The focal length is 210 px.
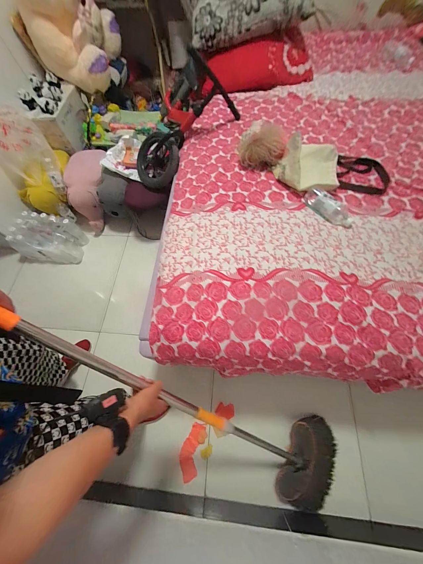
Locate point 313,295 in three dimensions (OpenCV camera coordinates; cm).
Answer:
(29.8, 4.0, 61.7)

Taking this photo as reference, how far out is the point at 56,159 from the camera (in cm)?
120.0

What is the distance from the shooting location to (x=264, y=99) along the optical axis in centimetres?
112.4

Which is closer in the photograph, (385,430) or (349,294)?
(349,294)

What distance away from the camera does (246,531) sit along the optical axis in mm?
665

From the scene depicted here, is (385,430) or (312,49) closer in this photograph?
(385,430)

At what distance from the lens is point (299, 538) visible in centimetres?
65.0

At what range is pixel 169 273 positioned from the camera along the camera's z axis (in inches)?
27.55

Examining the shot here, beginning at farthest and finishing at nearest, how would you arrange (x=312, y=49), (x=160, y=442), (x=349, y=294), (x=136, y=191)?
(x=312, y=49) > (x=136, y=191) > (x=160, y=442) > (x=349, y=294)

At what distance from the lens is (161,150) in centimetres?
106.7

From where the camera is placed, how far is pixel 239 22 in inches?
41.68

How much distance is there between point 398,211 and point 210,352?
2.655 feet

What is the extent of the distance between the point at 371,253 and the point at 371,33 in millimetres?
1786

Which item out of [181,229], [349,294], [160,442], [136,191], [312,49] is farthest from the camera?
[312,49]

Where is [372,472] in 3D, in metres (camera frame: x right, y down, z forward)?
(0.609, 0.721, 0.802)

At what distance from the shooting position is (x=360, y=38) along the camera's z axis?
138.8 centimetres

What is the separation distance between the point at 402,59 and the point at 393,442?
1.970m

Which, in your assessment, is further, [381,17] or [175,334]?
[381,17]

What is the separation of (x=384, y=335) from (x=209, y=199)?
2.294 ft

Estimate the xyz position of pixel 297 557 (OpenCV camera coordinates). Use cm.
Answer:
(23.5, 75.2, 57.8)

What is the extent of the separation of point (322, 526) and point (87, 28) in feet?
8.487

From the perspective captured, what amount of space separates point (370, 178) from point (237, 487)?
130.6 cm

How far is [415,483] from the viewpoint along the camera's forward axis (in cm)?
74.6
